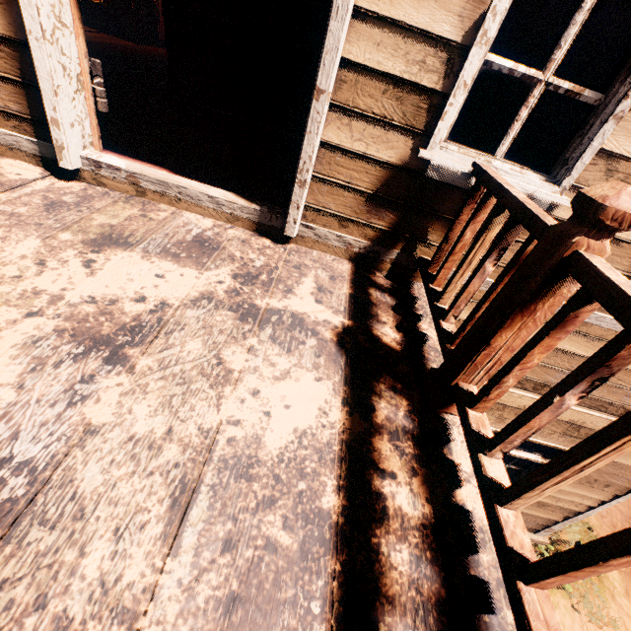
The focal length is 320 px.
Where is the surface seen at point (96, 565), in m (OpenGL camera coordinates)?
(-0.60, -0.68, -0.86)

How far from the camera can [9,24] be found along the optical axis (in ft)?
6.08

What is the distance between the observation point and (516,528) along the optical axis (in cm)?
102

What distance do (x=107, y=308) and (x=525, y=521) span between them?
6.54m

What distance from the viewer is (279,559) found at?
3.19 feet

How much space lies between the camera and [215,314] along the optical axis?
5.55ft

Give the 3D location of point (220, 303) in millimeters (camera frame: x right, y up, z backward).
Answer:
(-533, 69, -1767)

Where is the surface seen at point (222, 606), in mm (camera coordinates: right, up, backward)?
(-255, -796, -862)

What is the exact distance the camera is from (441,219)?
227 centimetres

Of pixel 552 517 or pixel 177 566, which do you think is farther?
pixel 552 517

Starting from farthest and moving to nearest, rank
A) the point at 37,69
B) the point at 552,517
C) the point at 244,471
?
the point at 552,517 > the point at 37,69 > the point at 244,471

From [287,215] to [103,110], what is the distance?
1.50 m

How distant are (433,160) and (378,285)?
883 millimetres

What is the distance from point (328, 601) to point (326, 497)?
0.28 meters

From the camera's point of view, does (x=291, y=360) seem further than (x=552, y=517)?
No

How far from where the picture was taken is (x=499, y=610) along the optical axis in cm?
103

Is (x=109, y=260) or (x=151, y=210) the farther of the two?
(x=151, y=210)

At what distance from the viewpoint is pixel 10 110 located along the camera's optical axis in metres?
2.14

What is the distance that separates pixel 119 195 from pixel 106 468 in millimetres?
2091

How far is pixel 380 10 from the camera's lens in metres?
1.63

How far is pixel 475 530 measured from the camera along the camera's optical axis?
120 cm

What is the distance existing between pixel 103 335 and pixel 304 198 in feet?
4.82

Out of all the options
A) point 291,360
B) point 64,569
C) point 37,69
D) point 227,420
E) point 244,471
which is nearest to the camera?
point 64,569
